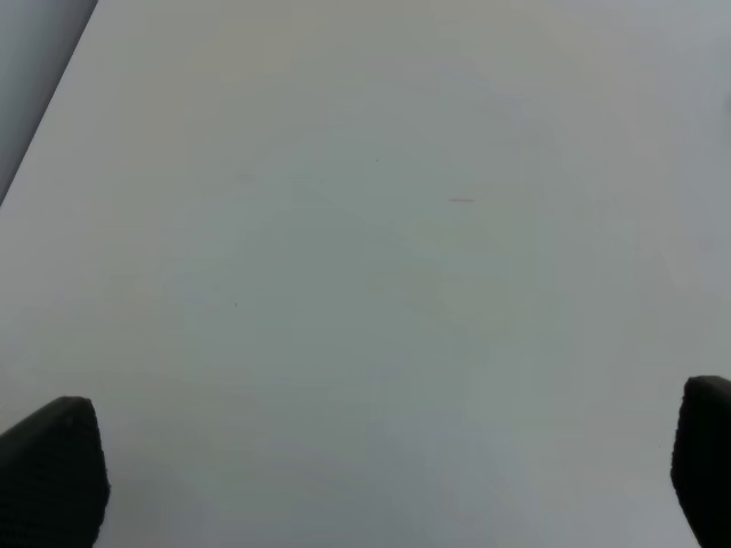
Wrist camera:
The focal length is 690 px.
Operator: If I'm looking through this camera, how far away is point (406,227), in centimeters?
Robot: Roughly 43.9 centimetres.
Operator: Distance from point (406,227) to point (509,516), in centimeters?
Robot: The distance is about 18.2 centimetres.
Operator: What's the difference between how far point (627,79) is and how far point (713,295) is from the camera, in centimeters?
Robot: It's 9.5 centimetres deeper.
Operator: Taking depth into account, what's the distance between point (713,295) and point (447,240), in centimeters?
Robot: 16.0 centimetres or so.
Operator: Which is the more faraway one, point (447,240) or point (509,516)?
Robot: Point (447,240) is farther.
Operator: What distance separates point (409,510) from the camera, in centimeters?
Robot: About 34.7 centimetres.
